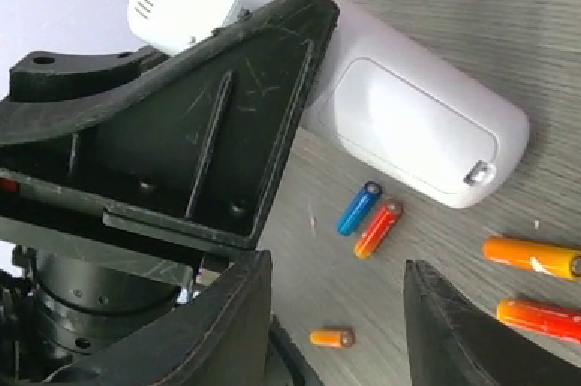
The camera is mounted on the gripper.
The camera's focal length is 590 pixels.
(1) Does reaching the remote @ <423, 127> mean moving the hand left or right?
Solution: Right.
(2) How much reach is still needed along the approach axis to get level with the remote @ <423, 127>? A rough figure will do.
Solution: Around 6 cm.
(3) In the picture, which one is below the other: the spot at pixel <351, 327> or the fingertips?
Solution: The spot at pixel <351, 327>.
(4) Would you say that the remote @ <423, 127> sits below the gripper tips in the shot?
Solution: No.
